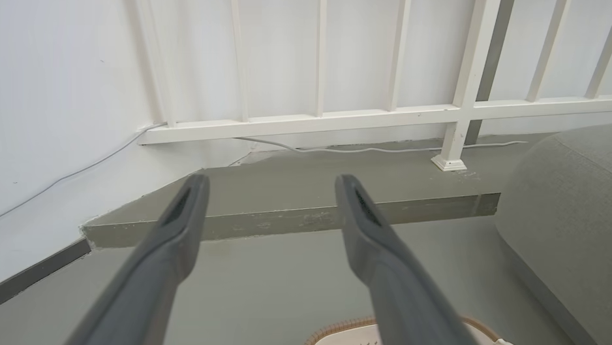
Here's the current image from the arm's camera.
point 487,287 camera distance - 70.7 cm
point 220,217 range from camera - 77.2 cm
which farther point 436,308 or point 291,223 - point 291,223
measured depth of point 459,185 - 90.4 cm
depth to point 218,164 - 100.8 cm
range to point 229,304 - 64.6 cm
